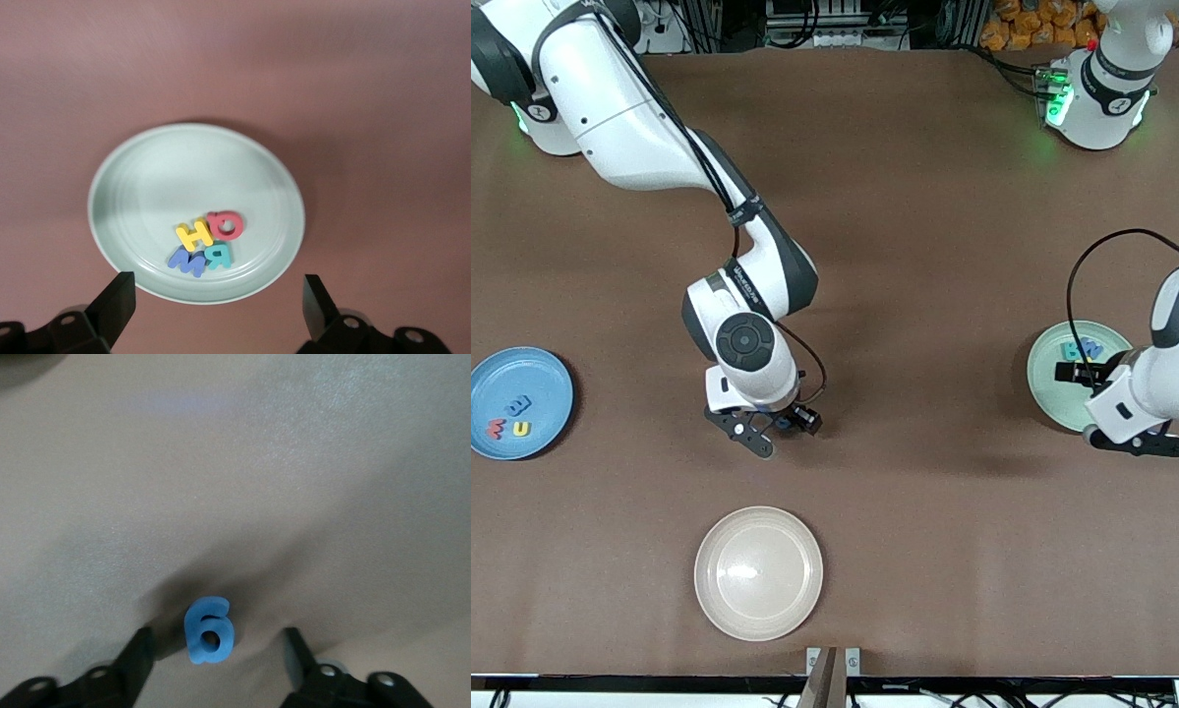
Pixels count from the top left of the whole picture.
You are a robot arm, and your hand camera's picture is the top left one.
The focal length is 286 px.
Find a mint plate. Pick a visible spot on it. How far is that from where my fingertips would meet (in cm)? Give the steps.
Where the fingertips would meet: at (219, 288), depth: about 16.4 cm
Mint plate: at (147, 178), depth: about 27.3 cm
Ahead = object depth - fingertip depth = 27.3 - 16.4 = 10.9 cm
Right of the fingertips: about -7.6 cm
Down from the fingertips: about -6.4 cm
Distance = sqrt(ahead^2 + right^2 + down^2) = sqrt(10.9^2 + (-7.6)^2 + (-6.4)^2) = 14.7 cm
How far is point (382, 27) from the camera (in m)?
0.223
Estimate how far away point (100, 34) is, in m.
0.222
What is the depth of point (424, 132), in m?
0.260
